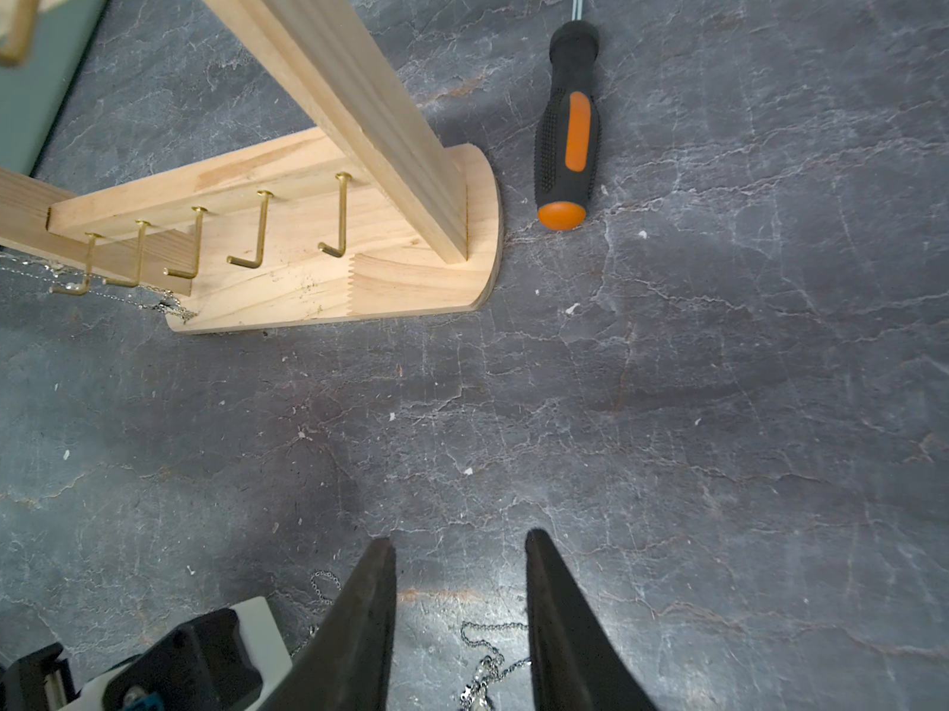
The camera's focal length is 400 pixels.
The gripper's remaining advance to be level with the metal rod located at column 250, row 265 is 9.9 centimetres.
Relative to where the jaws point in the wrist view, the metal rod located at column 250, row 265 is 4.1 centimetres up.
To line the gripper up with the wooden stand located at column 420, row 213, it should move 1.7 centimetres to the left and 5.9 centimetres up.
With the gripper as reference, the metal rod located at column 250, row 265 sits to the left.
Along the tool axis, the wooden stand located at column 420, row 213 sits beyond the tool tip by 11.2 centimetres.
